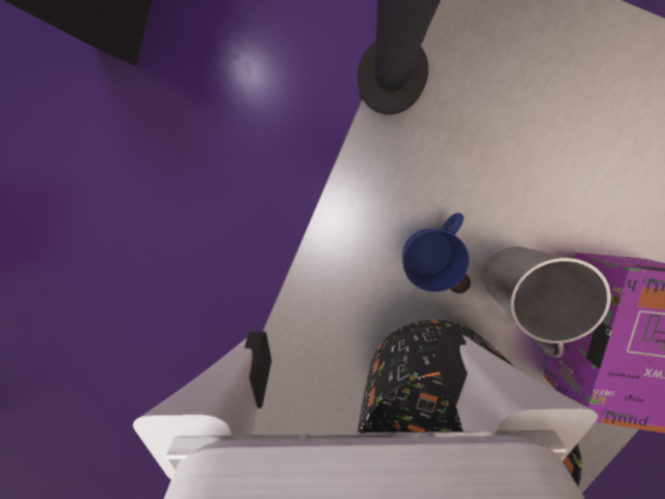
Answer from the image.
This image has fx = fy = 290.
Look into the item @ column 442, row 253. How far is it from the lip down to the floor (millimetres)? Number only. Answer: 56
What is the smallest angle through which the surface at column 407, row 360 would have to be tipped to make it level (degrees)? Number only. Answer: 85
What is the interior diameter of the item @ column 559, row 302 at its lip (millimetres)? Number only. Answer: 92
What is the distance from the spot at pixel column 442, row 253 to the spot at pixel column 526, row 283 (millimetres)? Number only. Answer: 126
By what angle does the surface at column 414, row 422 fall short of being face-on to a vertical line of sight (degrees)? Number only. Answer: 0
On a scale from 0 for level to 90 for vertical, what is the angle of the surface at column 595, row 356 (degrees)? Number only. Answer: 90
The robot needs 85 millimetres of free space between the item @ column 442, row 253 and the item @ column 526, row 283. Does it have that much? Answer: no
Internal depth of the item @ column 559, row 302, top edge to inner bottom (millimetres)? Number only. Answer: 98
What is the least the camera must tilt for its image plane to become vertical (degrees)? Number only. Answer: 76
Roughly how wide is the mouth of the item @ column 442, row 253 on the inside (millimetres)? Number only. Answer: 78
